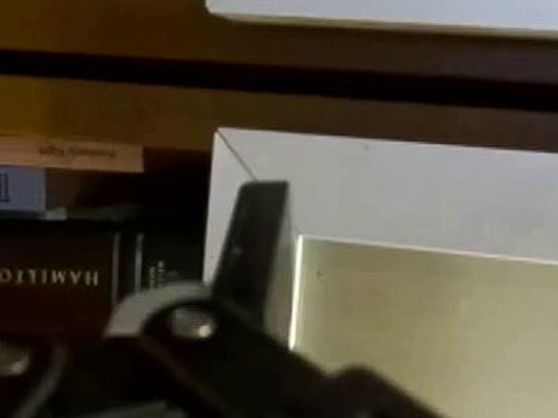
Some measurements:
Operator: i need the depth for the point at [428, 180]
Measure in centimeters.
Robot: Maybe 23.0 centimeters.
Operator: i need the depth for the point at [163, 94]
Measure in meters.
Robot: Roughly 0.271 meters from the viewpoint.
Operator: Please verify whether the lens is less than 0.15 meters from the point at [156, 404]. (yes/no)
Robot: yes
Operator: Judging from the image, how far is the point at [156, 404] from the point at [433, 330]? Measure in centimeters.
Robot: They're about 14.3 centimeters apart.
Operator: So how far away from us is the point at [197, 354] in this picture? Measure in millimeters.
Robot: Roughly 113 millimeters from the viewpoint.
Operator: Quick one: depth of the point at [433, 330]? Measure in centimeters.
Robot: Estimated at 25.1 centimeters.
